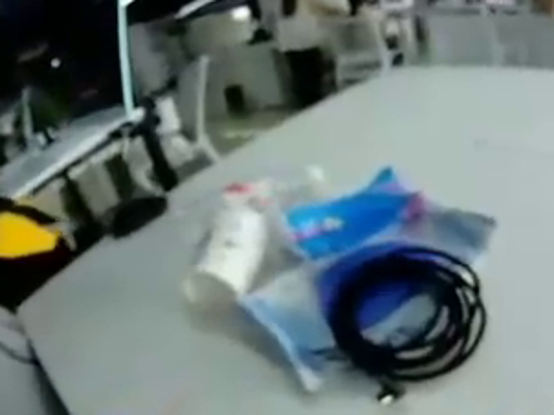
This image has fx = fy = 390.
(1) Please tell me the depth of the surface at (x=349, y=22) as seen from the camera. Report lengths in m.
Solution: The camera is 2.835 m from the surface at (x=349, y=22).
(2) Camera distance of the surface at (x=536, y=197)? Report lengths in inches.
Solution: The surface at (x=536, y=197) sits about 13.5 in away.
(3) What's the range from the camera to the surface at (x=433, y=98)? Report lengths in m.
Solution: 0.747 m or so.
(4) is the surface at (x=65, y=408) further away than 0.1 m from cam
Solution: Yes
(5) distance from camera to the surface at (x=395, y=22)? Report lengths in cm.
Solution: The camera is 306.1 cm from the surface at (x=395, y=22).
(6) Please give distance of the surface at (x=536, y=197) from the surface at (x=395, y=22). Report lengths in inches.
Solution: roughly 128.2 in
